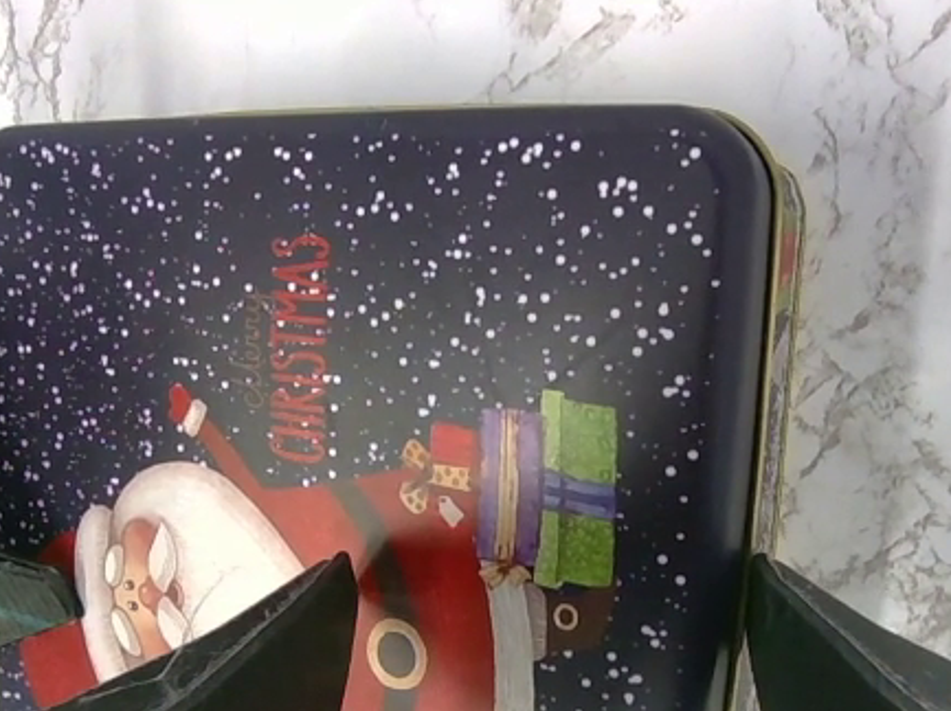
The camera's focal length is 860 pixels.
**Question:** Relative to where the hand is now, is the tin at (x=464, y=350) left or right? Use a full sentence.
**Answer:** Compared with the jaws, the tin at (x=464, y=350) is off to the left.

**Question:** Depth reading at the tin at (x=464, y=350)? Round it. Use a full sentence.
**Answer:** The distance from the camera to the tin at (x=464, y=350) is 14 centimetres.

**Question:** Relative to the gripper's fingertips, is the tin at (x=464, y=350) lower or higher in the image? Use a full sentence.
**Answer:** The tin at (x=464, y=350) is higher in the image.

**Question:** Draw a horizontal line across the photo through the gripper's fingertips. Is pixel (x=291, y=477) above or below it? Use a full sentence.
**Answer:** In the photo, pixel (x=291, y=477) is above the gripper's fingertips.

